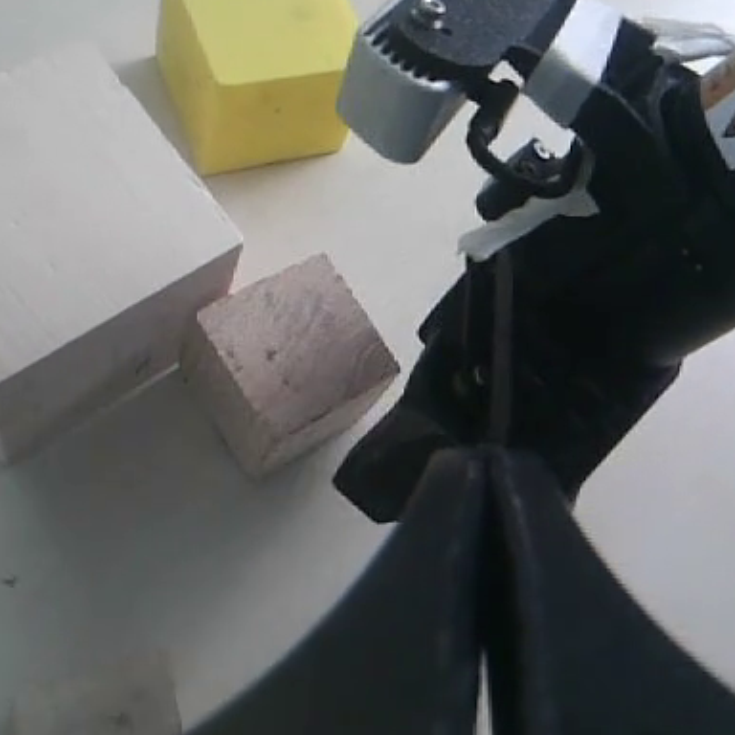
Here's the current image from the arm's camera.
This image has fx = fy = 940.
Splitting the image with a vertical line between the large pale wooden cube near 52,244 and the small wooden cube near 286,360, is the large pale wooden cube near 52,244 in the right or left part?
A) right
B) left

B

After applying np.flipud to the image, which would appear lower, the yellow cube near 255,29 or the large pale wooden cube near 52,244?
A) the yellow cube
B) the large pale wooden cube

A

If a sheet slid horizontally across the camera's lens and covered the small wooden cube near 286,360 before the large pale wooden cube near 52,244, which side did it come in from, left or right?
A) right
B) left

A

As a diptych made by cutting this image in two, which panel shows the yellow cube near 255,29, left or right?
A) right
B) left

B

